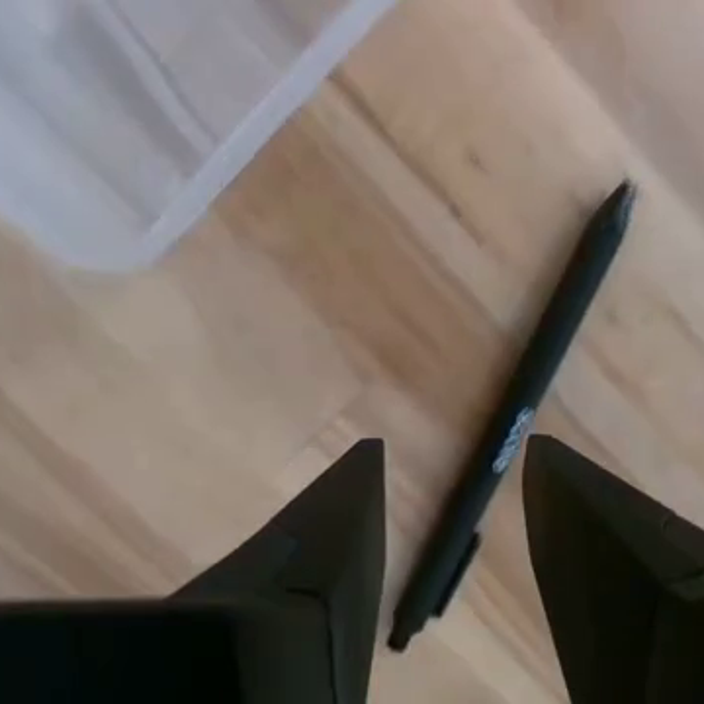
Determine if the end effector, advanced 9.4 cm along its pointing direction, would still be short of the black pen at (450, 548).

no

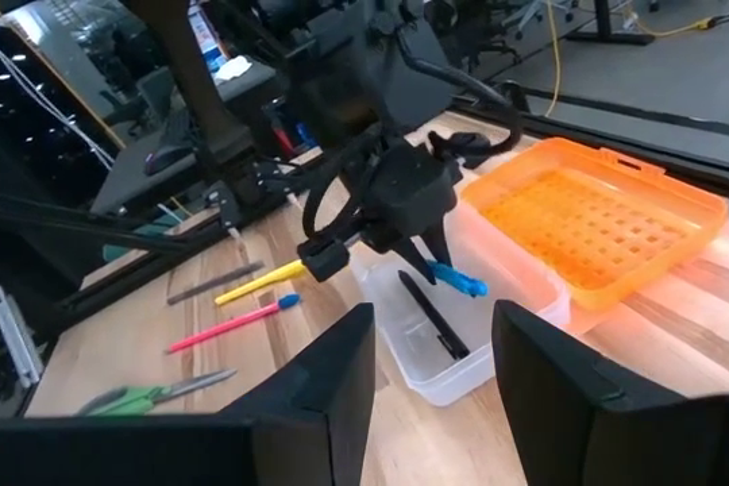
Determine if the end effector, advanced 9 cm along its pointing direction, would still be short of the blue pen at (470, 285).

yes

